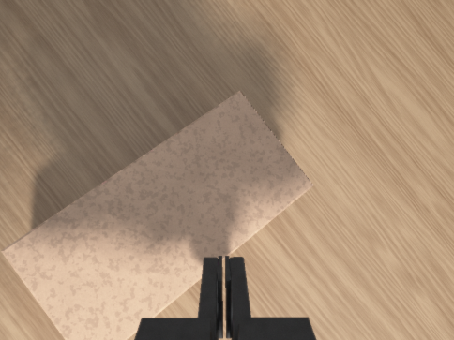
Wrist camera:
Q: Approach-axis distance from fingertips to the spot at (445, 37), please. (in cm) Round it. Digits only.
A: 15
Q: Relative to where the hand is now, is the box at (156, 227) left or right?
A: left
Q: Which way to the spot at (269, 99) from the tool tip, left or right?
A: right
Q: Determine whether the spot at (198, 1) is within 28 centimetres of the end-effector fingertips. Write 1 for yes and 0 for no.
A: 1
